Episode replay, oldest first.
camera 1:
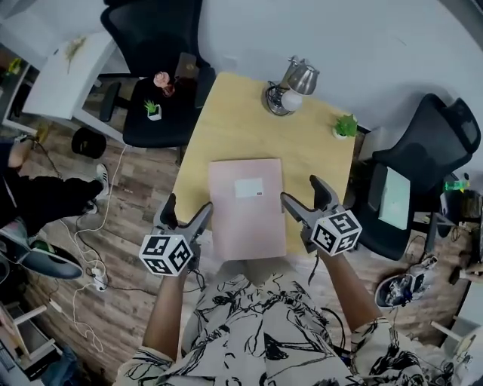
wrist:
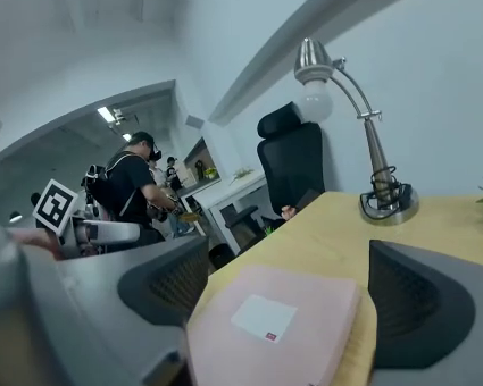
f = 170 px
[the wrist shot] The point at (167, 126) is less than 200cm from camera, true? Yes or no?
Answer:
no
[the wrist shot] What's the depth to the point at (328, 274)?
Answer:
28.3cm
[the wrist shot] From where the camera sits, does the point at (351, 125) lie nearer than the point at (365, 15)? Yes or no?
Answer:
no
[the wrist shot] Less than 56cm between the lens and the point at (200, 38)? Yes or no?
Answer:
no
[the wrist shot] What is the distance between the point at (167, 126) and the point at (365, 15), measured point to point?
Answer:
623.4cm
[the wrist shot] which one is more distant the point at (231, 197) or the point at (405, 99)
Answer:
the point at (231, 197)
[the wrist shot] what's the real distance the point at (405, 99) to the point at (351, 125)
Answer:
28.3cm
